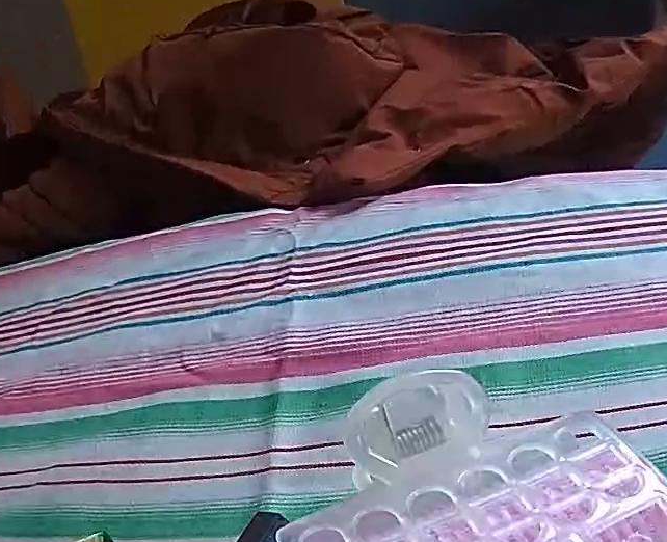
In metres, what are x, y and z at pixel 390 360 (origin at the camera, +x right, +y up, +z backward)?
(0.022, -0.035, -0.246)

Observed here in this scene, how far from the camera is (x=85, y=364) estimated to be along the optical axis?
0.30 metres

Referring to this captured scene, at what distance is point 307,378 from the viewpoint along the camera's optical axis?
253 mm

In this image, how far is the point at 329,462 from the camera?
22.3 centimetres

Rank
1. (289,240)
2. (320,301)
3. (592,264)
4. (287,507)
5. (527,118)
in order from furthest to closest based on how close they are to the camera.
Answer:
(527,118) → (289,240) → (320,301) → (592,264) → (287,507)

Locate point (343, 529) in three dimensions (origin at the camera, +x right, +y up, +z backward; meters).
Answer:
(0.000, -0.045, -0.107)

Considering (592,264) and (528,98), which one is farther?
(528,98)

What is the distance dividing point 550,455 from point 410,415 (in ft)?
0.09

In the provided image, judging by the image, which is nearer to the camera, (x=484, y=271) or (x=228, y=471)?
(x=228, y=471)

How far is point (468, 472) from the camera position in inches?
4.29

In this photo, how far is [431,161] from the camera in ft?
1.16

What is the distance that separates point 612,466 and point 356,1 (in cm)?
74.2

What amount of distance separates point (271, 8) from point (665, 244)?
1.122 ft

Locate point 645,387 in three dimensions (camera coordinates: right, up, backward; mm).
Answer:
(110, -41, -205)

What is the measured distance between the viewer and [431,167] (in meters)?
0.35

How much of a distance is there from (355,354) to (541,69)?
1.029ft

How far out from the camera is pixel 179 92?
427mm

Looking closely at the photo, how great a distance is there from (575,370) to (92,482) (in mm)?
201

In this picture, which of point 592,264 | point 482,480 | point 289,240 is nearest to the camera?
point 482,480

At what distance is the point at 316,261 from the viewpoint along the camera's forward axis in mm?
297

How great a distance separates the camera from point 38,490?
0.25 m

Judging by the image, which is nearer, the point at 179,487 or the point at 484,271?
the point at 179,487

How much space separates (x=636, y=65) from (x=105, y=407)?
37.8 cm
